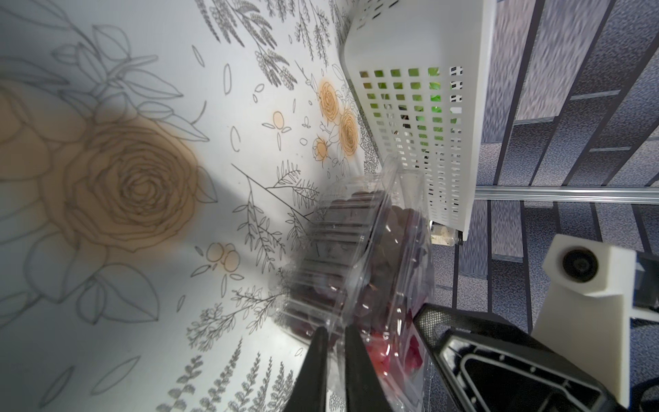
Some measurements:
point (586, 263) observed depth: 0.14m.
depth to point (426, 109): 0.18m.
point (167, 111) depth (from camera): 0.08m.
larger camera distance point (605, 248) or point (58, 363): Point (605, 248).
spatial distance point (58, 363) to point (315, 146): 0.15m.
